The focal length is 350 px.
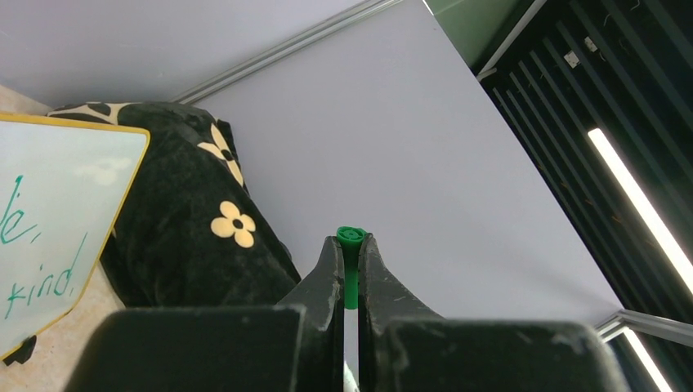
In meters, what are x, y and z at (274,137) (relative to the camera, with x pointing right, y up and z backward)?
(-0.209, 0.156, -0.944)

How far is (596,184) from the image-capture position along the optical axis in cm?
236.0

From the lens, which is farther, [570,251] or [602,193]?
[602,193]

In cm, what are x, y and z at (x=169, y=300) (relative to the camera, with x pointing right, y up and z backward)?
(-33.5, -19.2, -64.2)

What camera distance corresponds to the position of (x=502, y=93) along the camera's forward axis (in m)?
2.822

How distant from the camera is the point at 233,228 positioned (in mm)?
723

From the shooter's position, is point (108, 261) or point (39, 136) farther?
point (108, 261)

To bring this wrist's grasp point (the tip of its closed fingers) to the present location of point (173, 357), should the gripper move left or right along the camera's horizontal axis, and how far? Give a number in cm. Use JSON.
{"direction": "left", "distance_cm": 1.6}

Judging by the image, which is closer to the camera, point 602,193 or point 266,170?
point 266,170

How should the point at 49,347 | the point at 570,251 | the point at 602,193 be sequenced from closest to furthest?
the point at 49,347, the point at 570,251, the point at 602,193

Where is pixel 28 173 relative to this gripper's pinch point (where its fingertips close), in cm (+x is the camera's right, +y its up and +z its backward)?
(-26.8, 3.8, -14.0)

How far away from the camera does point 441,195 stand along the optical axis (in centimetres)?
90.7

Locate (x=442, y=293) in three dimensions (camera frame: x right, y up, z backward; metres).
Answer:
(0.225, -0.243, -0.878)

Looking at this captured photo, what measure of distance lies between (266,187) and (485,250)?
58.6 centimetres

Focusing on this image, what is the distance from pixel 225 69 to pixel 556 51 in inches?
80.29

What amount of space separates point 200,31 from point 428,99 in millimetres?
573

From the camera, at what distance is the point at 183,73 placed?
863 mm

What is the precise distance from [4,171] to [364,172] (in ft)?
2.374

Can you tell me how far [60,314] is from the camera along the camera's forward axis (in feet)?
1.519

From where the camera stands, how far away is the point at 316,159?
3.060 ft

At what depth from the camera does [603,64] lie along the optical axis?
192.6 centimetres

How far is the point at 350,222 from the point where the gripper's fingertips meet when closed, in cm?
76.1

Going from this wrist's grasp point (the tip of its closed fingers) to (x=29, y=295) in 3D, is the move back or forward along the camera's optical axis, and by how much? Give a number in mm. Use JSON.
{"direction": "forward", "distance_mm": 223}

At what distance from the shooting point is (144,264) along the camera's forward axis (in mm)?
649

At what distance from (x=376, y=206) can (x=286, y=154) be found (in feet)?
0.898

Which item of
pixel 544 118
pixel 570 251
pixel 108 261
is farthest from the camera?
pixel 544 118

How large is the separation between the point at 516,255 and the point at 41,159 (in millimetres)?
910
